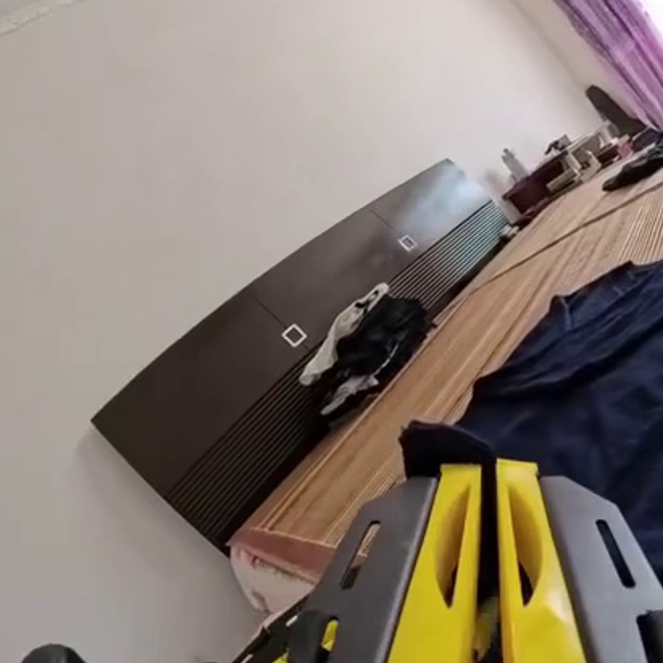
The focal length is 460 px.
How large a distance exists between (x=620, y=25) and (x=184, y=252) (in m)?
4.571

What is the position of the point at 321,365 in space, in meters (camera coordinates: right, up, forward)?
(-0.037, -0.119, 1.686)

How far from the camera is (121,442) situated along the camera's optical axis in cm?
170.9

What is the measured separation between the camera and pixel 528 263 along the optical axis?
1.409m

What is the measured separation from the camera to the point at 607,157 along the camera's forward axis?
285.3 cm

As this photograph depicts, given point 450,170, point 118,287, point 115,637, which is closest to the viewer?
point 115,637

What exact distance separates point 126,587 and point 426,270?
2.040 m

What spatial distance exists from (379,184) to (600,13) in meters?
3.478

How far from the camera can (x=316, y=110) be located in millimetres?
2659

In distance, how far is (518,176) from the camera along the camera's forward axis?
3.057 m

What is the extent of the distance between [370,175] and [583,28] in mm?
3400

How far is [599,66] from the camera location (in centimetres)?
392.9

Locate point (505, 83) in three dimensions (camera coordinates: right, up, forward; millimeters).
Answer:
(1342, 2238, 3572)

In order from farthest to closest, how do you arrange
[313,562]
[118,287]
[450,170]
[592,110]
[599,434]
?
[592,110] > [450,170] > [118,287] > [313,562] > [599,434]

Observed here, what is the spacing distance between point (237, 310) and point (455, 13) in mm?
3543

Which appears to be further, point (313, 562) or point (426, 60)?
point (426, 60)

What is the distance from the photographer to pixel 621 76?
3770mm

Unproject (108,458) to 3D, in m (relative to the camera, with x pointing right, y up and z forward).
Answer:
(-0.904, -0.448, 1.722)

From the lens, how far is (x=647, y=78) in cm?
356.7

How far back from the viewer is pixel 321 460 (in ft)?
4.525

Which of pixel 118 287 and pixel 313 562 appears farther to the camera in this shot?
pixel 118 287

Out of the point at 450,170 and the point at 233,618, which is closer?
the point at 233,618

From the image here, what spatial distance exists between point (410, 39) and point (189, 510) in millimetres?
3496
